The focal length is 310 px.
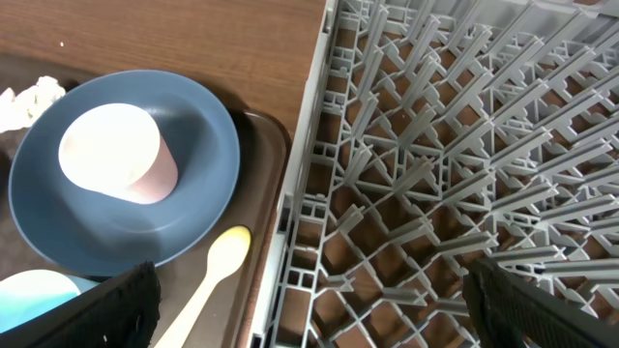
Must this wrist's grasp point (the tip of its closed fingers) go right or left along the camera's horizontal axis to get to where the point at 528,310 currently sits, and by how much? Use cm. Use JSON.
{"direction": "right", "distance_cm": 4.8}

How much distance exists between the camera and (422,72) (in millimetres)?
309

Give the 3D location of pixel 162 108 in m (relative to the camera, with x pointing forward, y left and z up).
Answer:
(0.340, 0.157, 0.069)

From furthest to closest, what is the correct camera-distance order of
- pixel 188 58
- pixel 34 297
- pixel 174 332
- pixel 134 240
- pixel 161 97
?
pixel 188 58, pixel 161 97, pixel 134 240, pixel 174 332, pixel 34 297

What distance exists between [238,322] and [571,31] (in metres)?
0.505

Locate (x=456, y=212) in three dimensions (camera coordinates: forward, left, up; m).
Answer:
(0.323, -0.156, -0.041)

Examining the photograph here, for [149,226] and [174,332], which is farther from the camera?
[149,226]

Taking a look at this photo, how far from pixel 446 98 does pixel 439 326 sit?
0.257 metres

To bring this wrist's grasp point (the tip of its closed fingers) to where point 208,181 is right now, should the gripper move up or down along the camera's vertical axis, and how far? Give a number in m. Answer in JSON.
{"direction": "up", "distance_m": 0.026}

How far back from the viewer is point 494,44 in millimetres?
396

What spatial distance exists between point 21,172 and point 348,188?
0.303 meters

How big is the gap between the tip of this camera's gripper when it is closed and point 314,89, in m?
0.201

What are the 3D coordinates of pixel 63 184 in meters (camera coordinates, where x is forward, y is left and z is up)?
(0.305, 0.238, -0.011)

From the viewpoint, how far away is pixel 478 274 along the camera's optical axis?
8.6 cm

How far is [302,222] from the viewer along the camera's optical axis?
0.320m

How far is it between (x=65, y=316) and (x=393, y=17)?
45.0cm

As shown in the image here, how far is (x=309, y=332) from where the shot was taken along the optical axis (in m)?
0.283

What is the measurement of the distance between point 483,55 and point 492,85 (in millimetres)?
49

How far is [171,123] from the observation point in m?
0.344

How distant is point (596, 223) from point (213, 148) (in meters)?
0.407

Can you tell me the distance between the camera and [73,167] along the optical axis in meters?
0.235

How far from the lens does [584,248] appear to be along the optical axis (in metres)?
0.323

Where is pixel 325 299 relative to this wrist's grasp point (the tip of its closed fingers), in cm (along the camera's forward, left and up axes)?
(20.4, -1.8, -8.6)

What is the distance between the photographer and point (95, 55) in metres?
0.379

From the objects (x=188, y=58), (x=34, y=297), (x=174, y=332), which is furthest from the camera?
(x=188, y=58)

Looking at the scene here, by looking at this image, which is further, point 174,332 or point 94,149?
point 174,332

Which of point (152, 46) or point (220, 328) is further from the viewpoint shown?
point (152, 46)
